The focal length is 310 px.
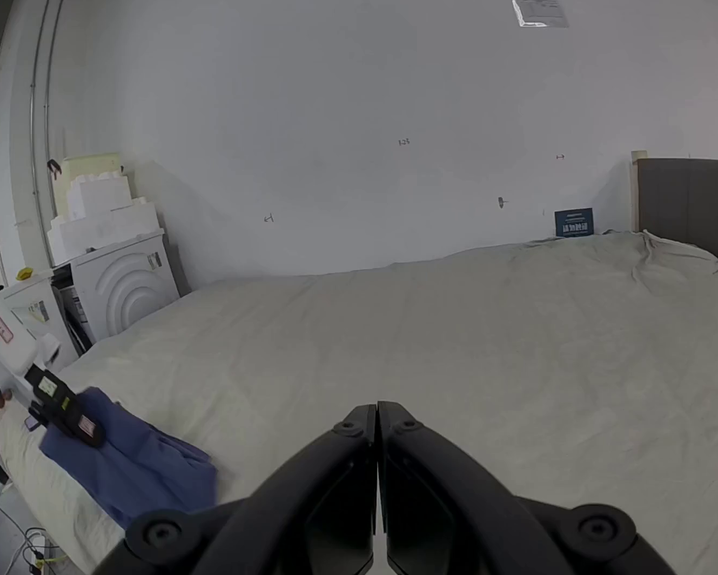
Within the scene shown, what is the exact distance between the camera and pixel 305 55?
102.2 cm

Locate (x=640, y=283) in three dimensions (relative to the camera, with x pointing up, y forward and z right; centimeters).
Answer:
(0.1, 52.0, 66.1)

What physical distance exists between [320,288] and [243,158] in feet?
2.395

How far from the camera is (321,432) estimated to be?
0.405 m

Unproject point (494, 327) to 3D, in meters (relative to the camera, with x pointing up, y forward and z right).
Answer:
(-0.080, 0.562, 0.264)

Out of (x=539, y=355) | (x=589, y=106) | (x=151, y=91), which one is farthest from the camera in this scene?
(x=151, y=91)

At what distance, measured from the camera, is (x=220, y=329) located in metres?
0.830

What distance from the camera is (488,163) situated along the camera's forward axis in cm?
102.7

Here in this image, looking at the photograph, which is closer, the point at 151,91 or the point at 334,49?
the point at 334,49

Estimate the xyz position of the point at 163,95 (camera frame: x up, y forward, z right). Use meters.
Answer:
(0.991, 1.214, -1.063)

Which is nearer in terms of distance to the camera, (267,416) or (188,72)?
(267,416)

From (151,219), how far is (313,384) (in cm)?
139.5

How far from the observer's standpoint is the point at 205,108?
1.195 m

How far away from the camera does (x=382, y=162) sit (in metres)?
1.121

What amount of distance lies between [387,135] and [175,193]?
1128 millimetres

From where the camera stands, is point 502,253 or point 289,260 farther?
point 289,260

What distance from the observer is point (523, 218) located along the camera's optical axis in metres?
1.061

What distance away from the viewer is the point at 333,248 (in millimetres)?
1288

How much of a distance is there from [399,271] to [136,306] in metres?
1.164

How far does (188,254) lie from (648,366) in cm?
182.4

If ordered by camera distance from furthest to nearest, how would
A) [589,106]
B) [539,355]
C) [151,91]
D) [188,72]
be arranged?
[151,91] → [188,72] → [589,106] → [539,355]

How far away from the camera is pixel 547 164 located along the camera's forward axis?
965 mm

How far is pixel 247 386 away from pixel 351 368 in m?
0.202
